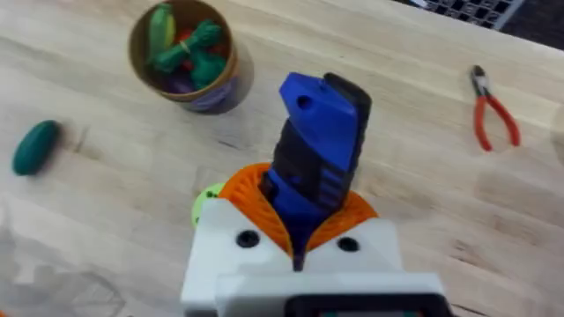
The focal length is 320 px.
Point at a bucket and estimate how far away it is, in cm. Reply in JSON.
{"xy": [183, 53], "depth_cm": 42.6}
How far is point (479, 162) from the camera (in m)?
0.476
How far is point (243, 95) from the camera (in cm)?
50.3
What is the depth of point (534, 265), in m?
0.447
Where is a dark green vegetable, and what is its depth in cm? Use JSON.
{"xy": [36, 147], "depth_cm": 46.5}
